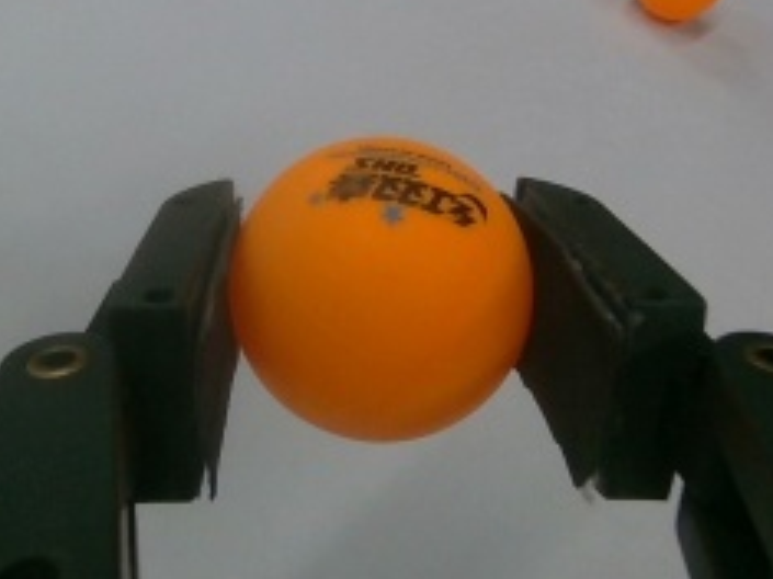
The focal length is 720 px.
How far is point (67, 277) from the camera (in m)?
0.227
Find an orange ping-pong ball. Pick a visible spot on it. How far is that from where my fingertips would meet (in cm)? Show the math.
Where the fingertips would meet: pixel (367, 241), depth ≈ 11.4 cm
Orange ping-pong ball: pixel (379, 277), depth ≈ 7.3 cm
Ahead = object depth − fingertip depth = 7.3 − 11.4 = -4.1 cm
Right of the fingertips ≈ -0.2 cm
Down from the fingertips ≈ 0.1 cm
Total distance = √(ahead² + right² + down²) = √((-4.1)² + (-0.2)² + 0.1²) = 4.1 cm
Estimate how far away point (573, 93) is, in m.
0.314
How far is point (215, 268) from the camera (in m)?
0.076
